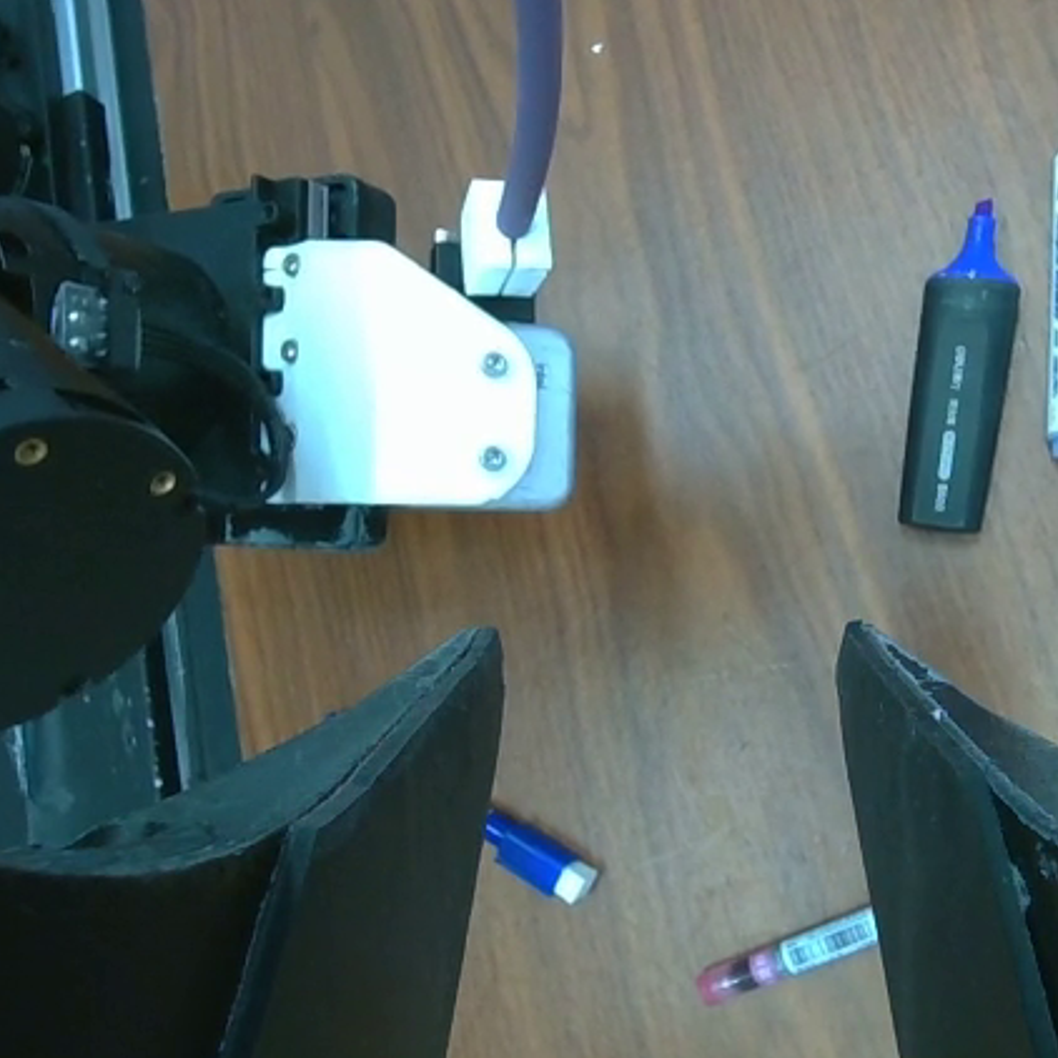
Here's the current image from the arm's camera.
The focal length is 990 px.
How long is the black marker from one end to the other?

98 mm

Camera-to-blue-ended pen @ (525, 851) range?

311 mm

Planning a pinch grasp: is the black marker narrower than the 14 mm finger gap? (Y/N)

N

